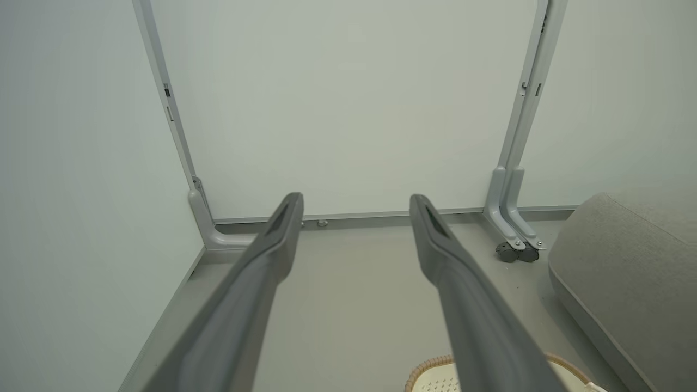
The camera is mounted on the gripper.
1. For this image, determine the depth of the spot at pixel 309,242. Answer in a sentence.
It's roughly 88.7 centimetres from the lens.
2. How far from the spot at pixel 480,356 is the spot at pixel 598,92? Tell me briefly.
approx 105.1 centimetres
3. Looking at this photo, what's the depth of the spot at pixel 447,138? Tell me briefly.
Estimated at 80.1 centimetres.
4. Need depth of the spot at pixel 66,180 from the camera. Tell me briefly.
Somewhere near 35.0 centimetres.
